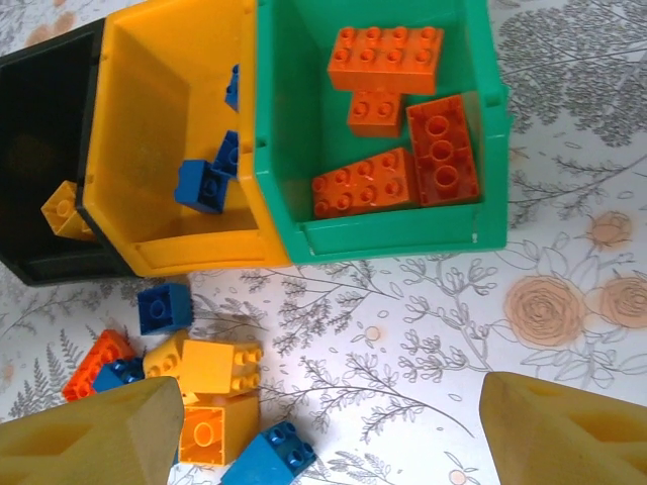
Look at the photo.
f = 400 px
Which edge of the photo, left or right, is the blue bricks at [201, 183] nearer to?
Answer:
left
Does the left half of the photo contain more or less of the blue bricks at [201, 183] than the right half?
Answer:
more
